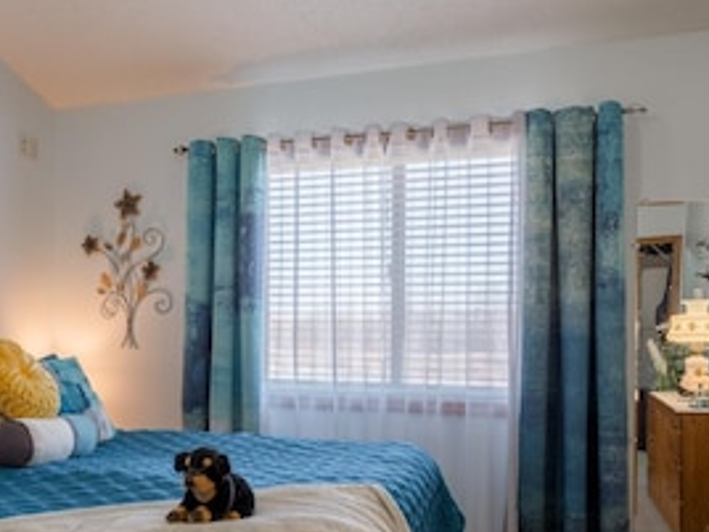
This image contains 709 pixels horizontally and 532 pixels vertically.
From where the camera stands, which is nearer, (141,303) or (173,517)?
(173,517)

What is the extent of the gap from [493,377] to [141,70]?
226 cm

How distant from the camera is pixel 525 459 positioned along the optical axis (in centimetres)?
384

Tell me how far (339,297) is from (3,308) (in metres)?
1.74

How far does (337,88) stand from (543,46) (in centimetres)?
94

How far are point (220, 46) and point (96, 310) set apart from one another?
1.57m

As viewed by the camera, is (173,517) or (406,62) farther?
(406,62)

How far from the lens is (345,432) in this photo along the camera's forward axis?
4.08m

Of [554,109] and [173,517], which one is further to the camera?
[554,109]

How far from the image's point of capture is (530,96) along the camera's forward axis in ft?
13.4

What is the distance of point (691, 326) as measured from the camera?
3840 millimetres

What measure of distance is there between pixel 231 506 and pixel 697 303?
2580 millimetres

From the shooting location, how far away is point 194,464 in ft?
6.27

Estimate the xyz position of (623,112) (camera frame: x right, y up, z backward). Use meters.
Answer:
(1.09, 0.64, -3.93)

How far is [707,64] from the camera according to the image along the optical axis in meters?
3.93

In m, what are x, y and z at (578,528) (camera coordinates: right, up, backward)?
(0.91, -1.11, -3.73)

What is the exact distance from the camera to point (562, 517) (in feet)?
12.5

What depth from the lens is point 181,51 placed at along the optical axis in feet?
13.1

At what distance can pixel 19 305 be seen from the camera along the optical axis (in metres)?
4.23

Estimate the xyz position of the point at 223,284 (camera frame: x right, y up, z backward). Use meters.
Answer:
(-0.67, -0.09, -4.13)

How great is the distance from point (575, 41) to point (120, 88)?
2194mm
